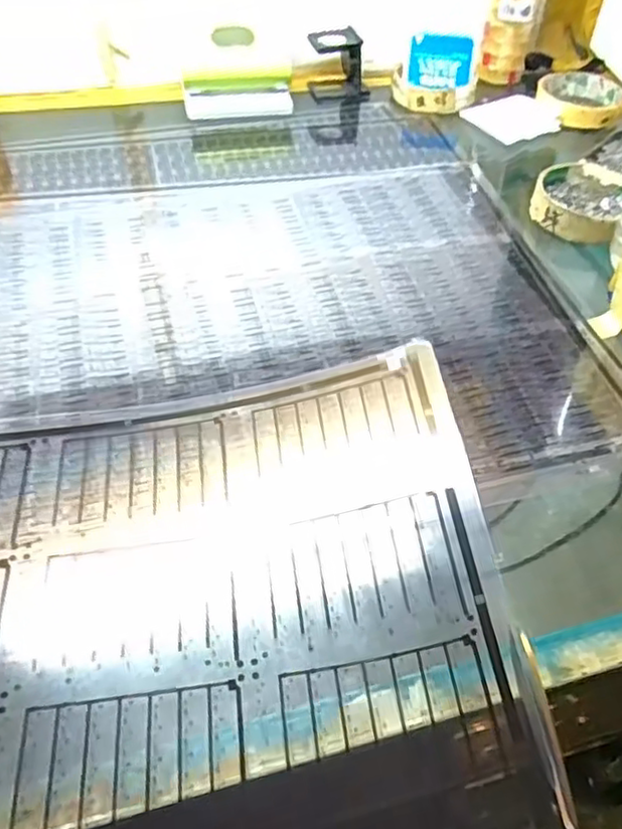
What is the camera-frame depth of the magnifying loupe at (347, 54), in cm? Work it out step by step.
Opposite edges: (348, 26), (349, 102)
Physical size parallel to the image plane ≈ 7.3 cm
Apparent size = √((349 − 348)² + (102 − 26)²) = 76 px
Focal length ≈ 650 px
Depth = focal length × physical size / apparent size = 650 × 7.3 / 76 = 62.4 cm
